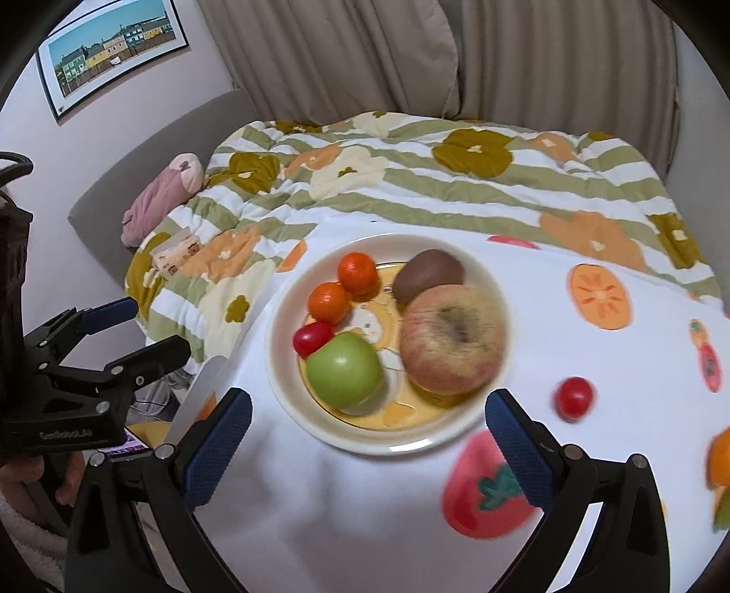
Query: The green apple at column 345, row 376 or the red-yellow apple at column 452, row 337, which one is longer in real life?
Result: red-yellow apple
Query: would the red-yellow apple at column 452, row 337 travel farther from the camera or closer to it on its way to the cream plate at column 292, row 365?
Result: farther
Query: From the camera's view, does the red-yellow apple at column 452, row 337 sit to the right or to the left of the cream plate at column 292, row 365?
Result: right
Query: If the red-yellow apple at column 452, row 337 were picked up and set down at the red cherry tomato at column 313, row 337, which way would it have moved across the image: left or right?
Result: left
